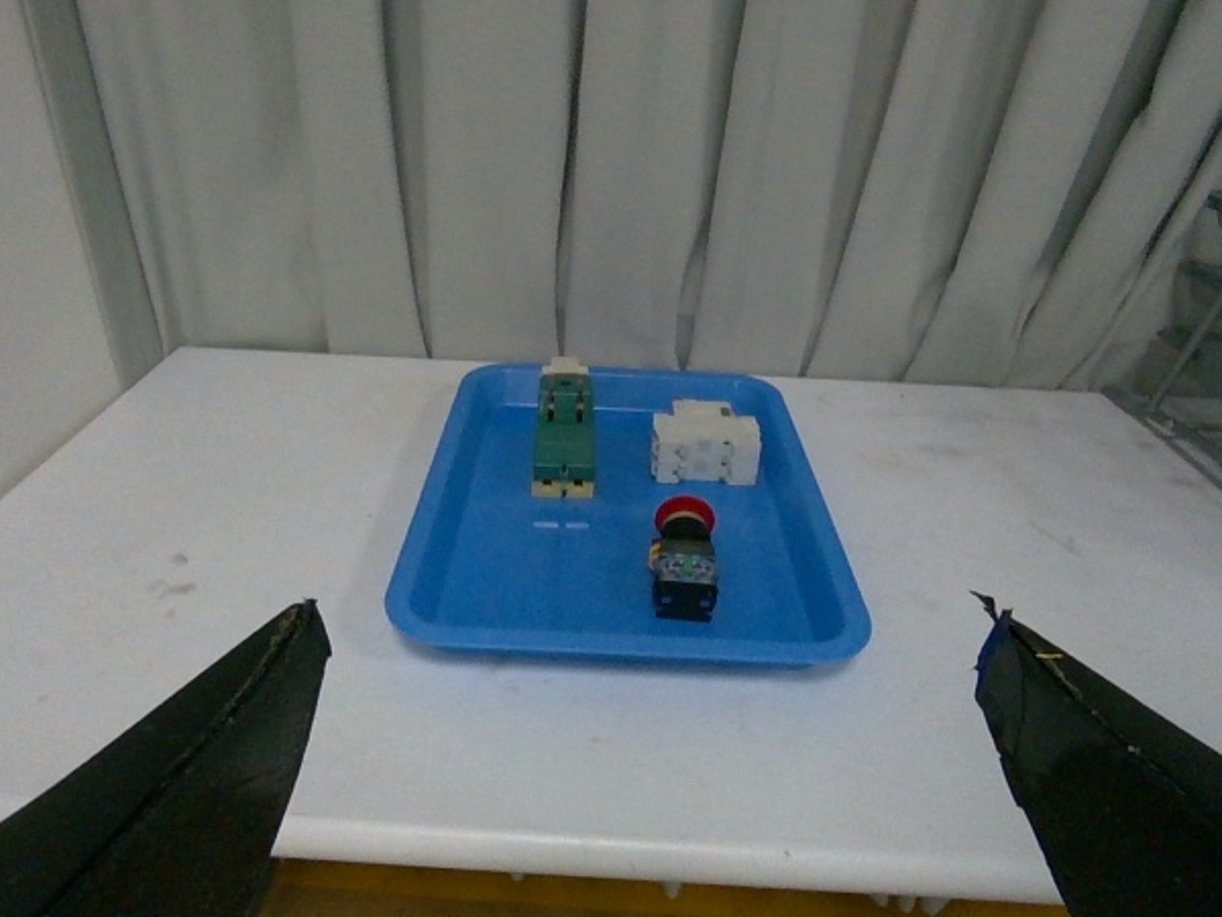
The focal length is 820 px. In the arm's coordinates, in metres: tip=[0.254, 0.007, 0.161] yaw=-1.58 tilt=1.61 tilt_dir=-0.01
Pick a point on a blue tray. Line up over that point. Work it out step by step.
Blue tray: at (471, 573)
Where the gripper would land: below the picture
Error right in the picture: about -0.060 m
Error up in the picture: about 0.321 m
Picture right, in the arm's axes = (cos(yaw), sin(yaw)) = (cos(-1.58), sin(-1.58)) = (-0.009, -1.000)
Picture up, in the arm's axes = (-sin(yaw), cos(yaw)) = (1.000, -0.009)
Move = error right * picture right + error up * picture up = -0.060 * (-0.009, -1.000) + 0.321 * (1.000, -0.009) = (0.322, 0.057) m
Goal = tip + move = (0.254, 0.007) + (0.322, 0.057) = (0.576, 0.064) m
Length of the move = sqrt(0.322^2 + 0.057^2) = 0.327 m
Already lined up (within 0.02 m)? 0.327 >= 0.02, so no
